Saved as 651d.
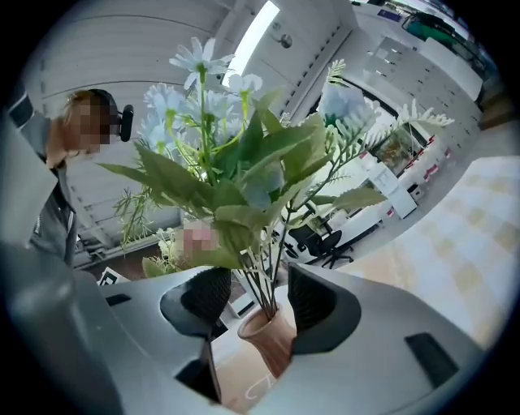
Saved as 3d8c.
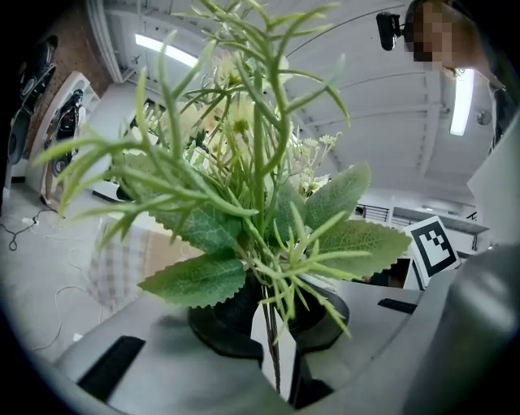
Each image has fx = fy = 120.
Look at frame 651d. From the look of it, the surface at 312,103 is 207 centimeters from the camera.
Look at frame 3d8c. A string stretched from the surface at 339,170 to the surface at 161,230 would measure 370 centimeters.
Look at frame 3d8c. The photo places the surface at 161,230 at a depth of 41 centimeters.
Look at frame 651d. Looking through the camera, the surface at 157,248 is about 238 centimeters away.
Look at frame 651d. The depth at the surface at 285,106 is 213 centimeters.
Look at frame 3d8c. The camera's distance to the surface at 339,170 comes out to 291 centimeters.
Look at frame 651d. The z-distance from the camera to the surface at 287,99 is 201 centimeters.
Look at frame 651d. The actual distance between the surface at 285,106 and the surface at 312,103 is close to 60 centimeters.
